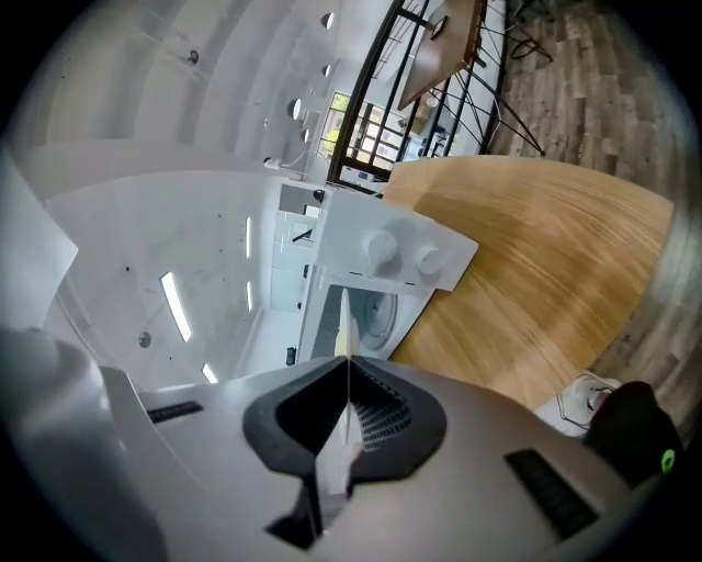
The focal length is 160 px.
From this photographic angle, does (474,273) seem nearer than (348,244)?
No

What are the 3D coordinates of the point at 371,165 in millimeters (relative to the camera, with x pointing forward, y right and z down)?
(954, 126, -742)

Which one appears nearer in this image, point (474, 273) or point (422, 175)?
point (474, 273)

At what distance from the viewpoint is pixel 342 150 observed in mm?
864

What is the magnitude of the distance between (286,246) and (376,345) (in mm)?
5412

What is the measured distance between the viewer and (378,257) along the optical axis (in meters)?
0.197

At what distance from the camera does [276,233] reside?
194.09 inches

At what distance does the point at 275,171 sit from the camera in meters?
3.022

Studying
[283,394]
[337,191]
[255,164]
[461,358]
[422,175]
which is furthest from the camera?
[255,164]

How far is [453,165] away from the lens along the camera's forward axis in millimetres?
308

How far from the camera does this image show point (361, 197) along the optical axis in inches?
6.81

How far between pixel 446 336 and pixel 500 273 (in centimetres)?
14.7

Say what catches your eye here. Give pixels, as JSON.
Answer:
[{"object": "plate", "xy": [344, 319]}]

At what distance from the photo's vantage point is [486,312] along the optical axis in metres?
0.217

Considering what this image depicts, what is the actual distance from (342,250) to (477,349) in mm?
259

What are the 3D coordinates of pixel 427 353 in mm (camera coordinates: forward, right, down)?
(317, 159, 158)

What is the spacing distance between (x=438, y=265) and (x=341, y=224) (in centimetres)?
14.5

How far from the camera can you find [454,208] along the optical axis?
30.5 centimetres
